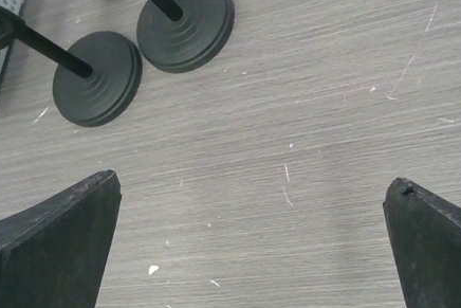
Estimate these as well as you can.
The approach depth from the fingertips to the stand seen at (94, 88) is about 26.4 centimetres.
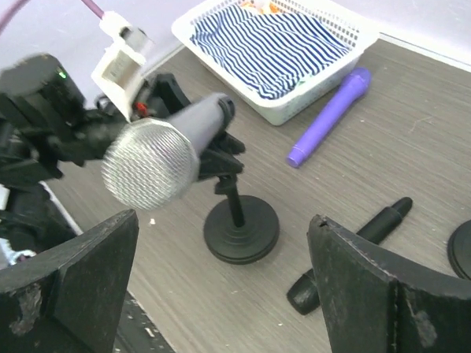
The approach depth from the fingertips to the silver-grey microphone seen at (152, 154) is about 3.7 centimetres.
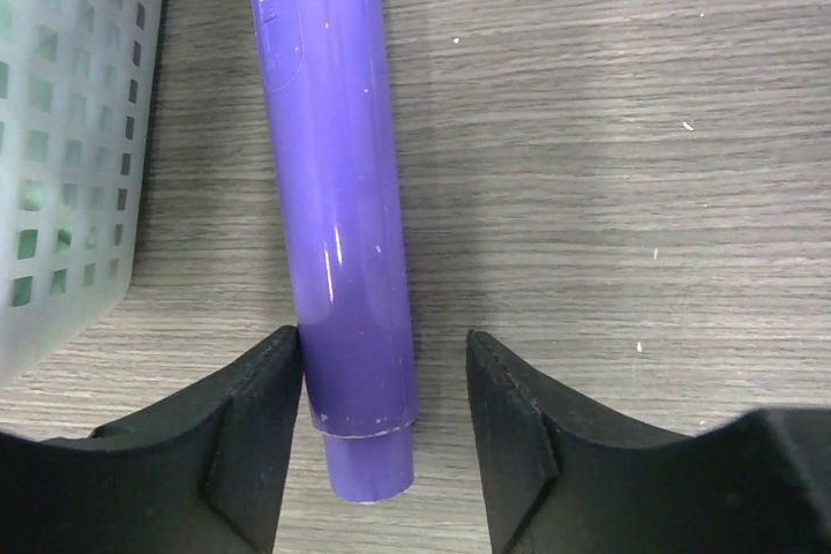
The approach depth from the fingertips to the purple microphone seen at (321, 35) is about 3.9 centimetres.
